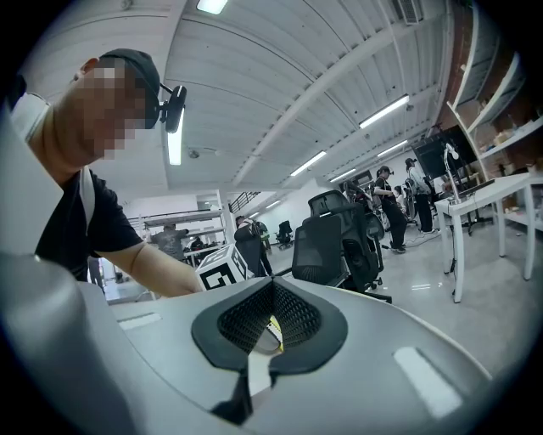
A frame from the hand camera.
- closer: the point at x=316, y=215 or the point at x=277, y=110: point at x=316, y=215
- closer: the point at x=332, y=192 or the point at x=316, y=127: point at x=332, y=192
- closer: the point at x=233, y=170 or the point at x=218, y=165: point at x=218, y=165
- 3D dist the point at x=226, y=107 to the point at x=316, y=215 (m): 2.0
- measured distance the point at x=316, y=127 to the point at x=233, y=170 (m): 2.3
